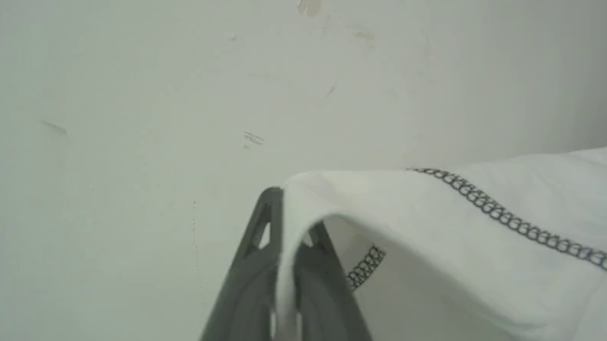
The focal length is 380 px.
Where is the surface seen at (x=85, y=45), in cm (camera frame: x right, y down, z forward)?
(-11.8, -6.8, 19.9)

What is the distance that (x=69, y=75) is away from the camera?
0.655 feet

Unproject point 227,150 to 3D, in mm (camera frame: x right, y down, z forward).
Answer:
(-50, -13, 248)

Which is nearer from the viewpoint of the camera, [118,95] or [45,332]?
[118,95]

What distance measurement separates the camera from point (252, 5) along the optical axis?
0.23 m

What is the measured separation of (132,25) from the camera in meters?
0.20

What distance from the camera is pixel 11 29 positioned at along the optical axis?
0.603 ft

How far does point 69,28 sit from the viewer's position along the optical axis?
0.635 ft

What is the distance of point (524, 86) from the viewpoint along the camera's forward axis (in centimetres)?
30.1

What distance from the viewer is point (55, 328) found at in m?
0.25

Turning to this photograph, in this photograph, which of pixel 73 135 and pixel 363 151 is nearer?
pixel 73 135

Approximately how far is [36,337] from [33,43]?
0.631 ft

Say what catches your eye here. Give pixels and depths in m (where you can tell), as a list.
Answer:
- off-white wall [38,68]: 0.193 m
- garment [540,276]

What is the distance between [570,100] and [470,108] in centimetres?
10.2

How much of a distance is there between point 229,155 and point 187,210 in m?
0.05

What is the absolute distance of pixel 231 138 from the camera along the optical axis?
0.806 ft

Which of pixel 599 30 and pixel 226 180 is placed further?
pixel 599 30

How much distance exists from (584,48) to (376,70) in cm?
19.0
